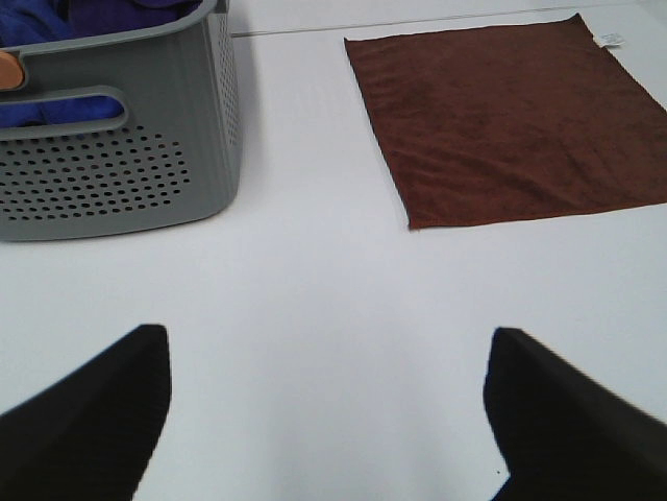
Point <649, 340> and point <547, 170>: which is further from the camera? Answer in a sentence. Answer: Point <547, 170> is further.
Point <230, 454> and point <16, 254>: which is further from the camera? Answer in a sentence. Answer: Point <16, 254> is further.
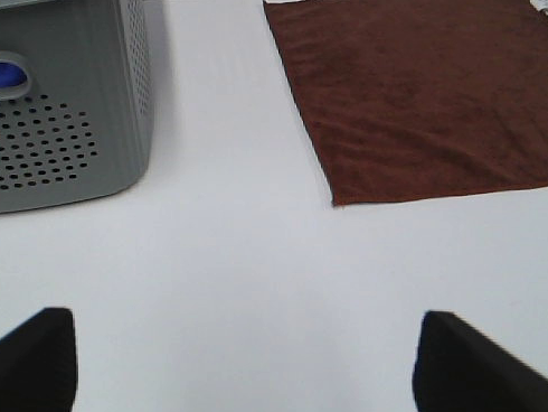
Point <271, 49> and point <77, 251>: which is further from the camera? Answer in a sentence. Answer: Point <271, 49> is further.
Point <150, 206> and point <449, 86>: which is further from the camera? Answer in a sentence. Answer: Point <449, 86> is further.
